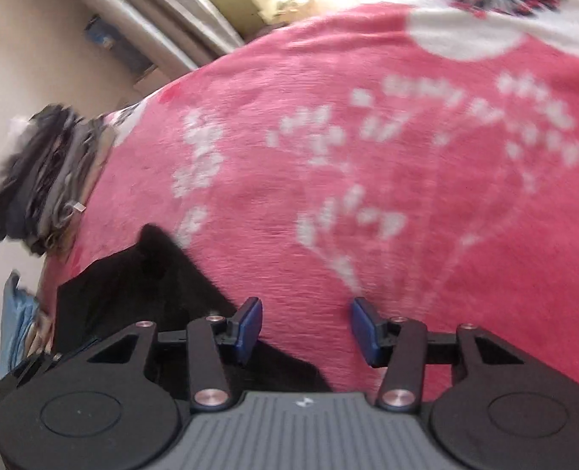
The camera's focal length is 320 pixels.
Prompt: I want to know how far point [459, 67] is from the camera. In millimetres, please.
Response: 174 mm

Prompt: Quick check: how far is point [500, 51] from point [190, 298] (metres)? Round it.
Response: 0.29 m

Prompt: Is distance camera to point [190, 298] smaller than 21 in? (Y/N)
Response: Y

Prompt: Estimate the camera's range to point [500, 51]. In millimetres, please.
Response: 159 mm

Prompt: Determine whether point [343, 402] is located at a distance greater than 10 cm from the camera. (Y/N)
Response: N

